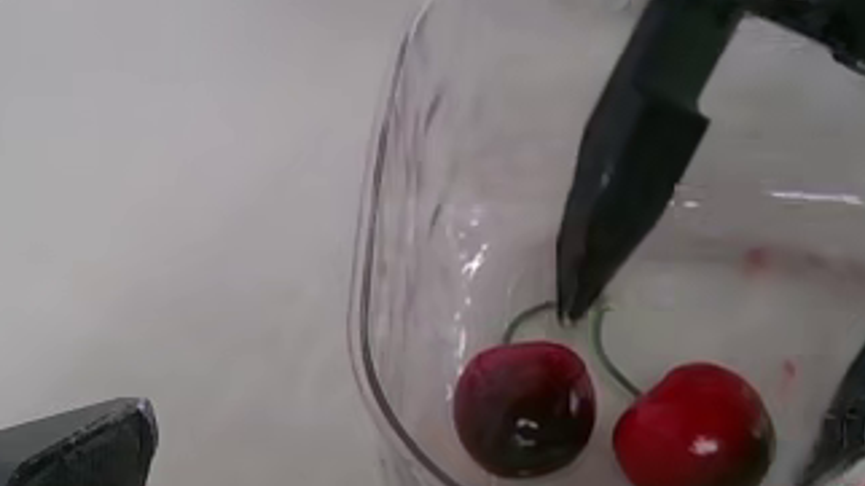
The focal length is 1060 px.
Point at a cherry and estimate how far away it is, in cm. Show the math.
Position in the image: (519, 396)
Edges: (455, 409), (595, 409)
Span in pixels = 595 - 455 = 140 px
True span ≈ 3.0 cm
Depth = focal length * true span / span in pixels = 1060 * 3.0 / 140 = 22.7 cm
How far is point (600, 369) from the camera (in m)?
0.246
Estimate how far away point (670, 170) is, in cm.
21.7
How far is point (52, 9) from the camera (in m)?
0.337
